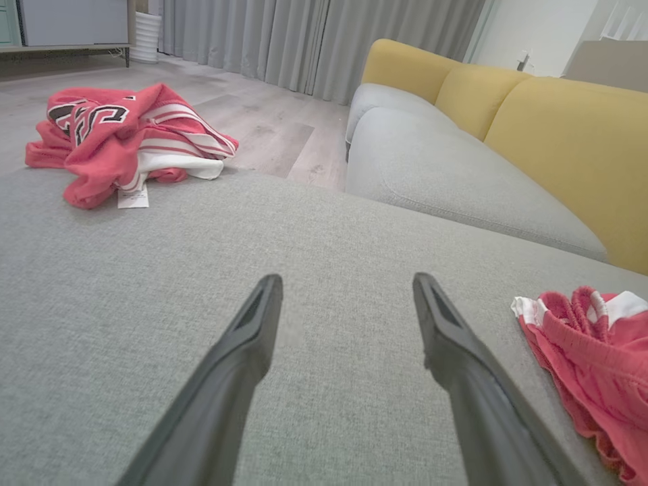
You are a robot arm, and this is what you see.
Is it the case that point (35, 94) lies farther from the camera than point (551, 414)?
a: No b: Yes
b
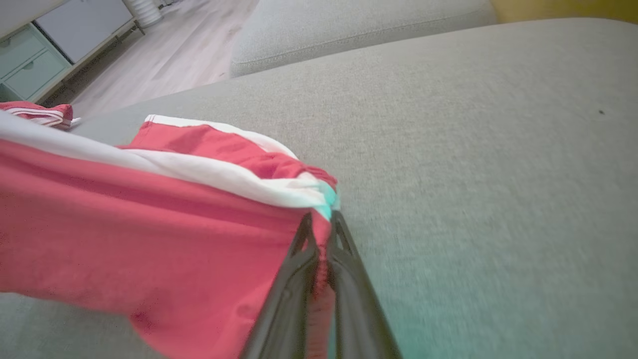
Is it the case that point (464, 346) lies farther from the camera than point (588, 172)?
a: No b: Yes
a
